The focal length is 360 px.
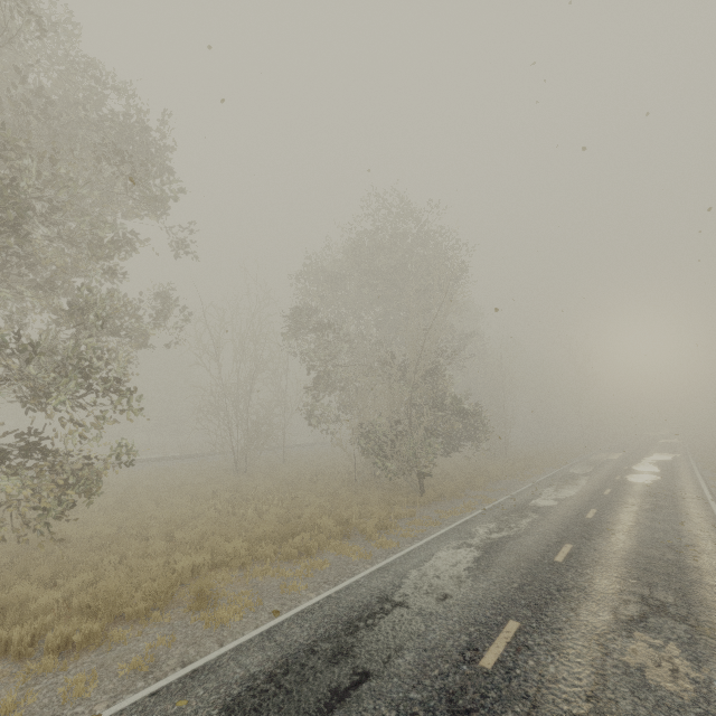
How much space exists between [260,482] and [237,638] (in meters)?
15.3

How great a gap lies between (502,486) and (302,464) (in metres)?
15.4

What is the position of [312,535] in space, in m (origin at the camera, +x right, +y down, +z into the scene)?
(-1.50, 5.87, 11.86)

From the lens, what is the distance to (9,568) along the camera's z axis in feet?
30.7

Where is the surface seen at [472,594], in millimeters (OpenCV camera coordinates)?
(2382, 4916, 7438)

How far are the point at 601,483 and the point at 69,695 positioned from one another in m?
22.1

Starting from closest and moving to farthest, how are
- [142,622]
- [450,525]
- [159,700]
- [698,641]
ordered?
[159,700] → [698,641] → [142,622] → [450,525]

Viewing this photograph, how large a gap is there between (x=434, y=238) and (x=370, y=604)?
18.5 m

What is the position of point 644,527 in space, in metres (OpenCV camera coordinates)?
(9.39, 5.54, 11.71)

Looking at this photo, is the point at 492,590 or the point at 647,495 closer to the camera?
the point at 492,590

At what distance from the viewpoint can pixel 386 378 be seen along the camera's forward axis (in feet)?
60.9

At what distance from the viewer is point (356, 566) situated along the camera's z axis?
9.58 meters

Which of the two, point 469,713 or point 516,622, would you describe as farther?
point 516,622

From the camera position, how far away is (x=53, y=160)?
7211 millimetres

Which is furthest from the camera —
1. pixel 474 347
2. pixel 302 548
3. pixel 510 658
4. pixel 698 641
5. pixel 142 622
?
pixel 474 347

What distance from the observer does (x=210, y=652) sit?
19.9ft

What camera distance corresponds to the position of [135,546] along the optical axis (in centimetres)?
1047

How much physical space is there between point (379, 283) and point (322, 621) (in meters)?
16.8

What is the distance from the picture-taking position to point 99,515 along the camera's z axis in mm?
14766

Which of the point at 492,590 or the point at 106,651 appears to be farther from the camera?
the point at 492,590

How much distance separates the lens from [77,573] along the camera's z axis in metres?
8.52
